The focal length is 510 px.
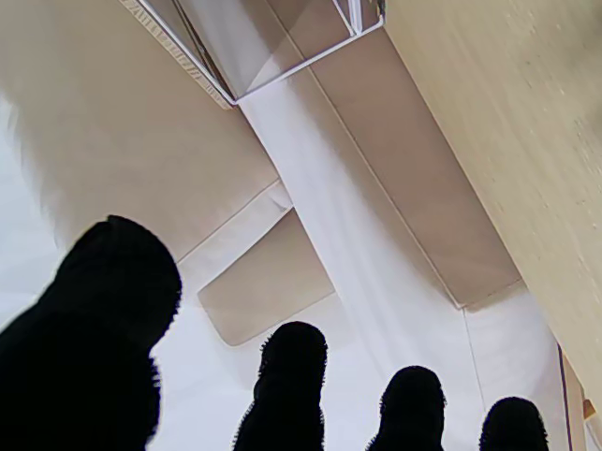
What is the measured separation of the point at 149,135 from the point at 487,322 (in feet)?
1.256

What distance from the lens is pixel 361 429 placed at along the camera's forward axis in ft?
1.657

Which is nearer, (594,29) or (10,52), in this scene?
(594,29)

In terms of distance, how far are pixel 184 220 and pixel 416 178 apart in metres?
0.233

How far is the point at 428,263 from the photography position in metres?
0.492

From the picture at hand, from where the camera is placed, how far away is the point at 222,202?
52.8 centimetres

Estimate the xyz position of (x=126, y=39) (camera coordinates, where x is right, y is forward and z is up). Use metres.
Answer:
(-0.173, 0.537, 0.185)

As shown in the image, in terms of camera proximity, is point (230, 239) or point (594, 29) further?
point (230, 239)

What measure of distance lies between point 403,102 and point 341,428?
0.326 metres

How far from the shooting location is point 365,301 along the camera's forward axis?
0.497 meters

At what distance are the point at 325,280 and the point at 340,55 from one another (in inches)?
8.61

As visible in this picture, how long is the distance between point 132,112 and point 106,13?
0.336ft

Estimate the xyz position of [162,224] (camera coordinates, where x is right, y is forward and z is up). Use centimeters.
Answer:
(-13.7, 52.4, 0.1)

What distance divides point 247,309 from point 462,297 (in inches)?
8.34

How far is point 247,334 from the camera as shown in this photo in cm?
51.2

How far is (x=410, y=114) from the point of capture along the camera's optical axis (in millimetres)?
477

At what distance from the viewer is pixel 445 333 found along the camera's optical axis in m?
0.490

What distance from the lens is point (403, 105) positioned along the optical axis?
1.572ft

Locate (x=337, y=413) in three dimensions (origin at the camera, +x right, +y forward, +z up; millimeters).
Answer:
(38, 507, -191)

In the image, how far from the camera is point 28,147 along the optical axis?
523mm
